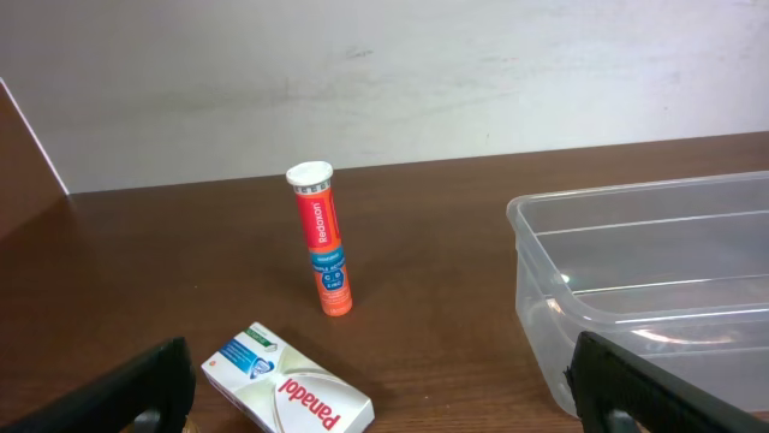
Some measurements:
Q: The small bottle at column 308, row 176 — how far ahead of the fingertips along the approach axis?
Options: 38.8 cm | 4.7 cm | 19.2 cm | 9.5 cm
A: 19.2 cm
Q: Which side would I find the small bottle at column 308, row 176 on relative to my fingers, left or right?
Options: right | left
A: left
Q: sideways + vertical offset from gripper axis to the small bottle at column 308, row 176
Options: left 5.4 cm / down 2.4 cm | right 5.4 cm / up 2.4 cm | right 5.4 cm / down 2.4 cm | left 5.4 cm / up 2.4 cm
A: left 5.4 cm / down 2.4 cm
